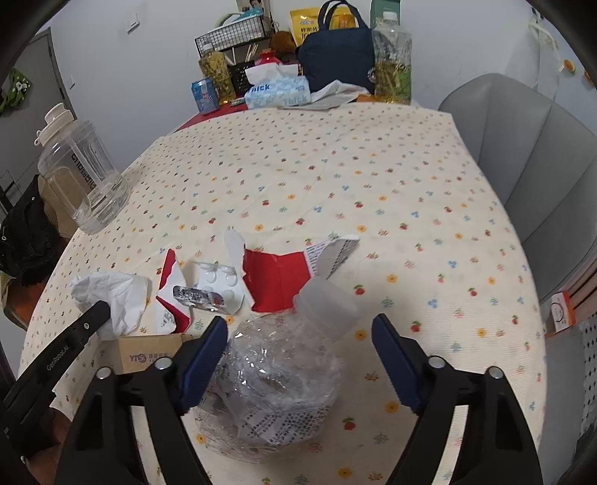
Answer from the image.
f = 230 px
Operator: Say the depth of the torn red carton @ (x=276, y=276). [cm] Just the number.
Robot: 16.3
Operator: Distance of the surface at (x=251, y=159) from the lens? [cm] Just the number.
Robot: 28.4
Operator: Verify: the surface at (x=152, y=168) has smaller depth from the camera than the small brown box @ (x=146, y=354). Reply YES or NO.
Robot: NO
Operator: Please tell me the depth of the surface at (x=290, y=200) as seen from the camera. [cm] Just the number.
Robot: 21.8
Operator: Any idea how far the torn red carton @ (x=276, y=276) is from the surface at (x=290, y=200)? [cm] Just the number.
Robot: 8.8
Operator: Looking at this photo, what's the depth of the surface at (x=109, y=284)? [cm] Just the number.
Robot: 16.9
